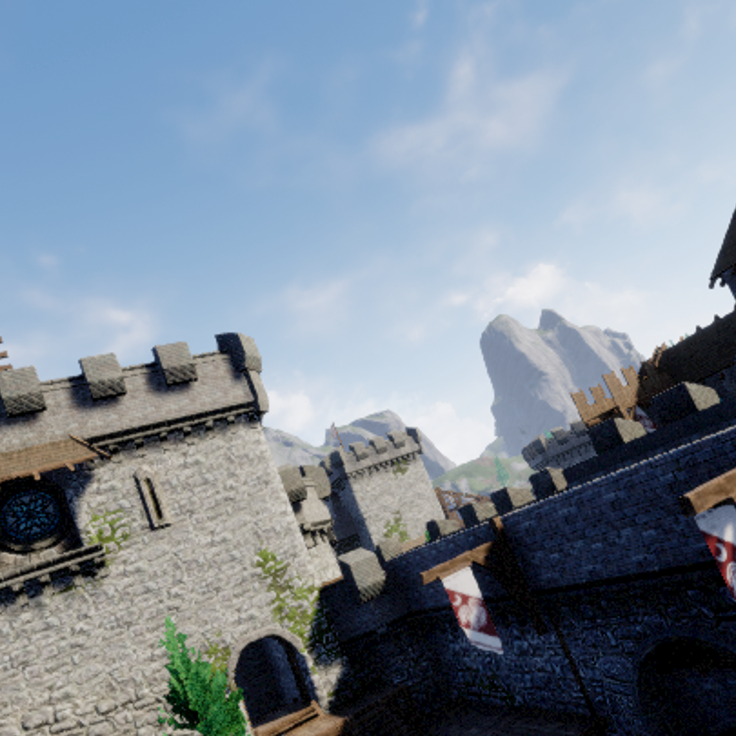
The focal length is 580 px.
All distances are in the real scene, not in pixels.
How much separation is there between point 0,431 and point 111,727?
39.7 feet

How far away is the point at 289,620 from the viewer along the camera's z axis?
24.8 metres

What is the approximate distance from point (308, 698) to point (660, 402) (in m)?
19.4

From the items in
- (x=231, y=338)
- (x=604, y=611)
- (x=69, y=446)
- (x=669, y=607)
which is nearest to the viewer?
(x=669, y=607)

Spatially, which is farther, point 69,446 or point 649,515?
point 69,446

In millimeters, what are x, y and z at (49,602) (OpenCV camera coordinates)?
(-11947, 9036, 22304)

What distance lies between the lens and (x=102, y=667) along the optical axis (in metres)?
21.8

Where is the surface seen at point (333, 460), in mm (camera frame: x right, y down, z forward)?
(-3534, 10522, 63446)

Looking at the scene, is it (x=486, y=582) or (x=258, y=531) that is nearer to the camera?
(x=486, y=582)

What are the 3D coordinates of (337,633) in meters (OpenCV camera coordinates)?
(-1.36, 12.18, 25.36)

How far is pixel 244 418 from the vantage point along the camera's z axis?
92.7 feet

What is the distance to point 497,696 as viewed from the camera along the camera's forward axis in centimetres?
2148

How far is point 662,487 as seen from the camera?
1291cm

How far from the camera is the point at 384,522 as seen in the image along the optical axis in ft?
206

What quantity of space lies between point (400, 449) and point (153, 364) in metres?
42.7

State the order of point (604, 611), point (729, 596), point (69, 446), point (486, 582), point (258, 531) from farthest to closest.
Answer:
point (258, 531)
point (69, 446)
point (486, 582)
point (604, 611)
point (729, 596)

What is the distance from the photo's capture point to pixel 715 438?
38.1 ft

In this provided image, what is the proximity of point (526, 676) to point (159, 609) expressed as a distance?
1476cm

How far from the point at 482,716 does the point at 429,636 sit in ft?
16.2

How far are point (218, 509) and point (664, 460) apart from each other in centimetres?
1929

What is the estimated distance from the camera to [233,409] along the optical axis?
27.9m

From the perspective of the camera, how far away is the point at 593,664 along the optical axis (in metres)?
16.5
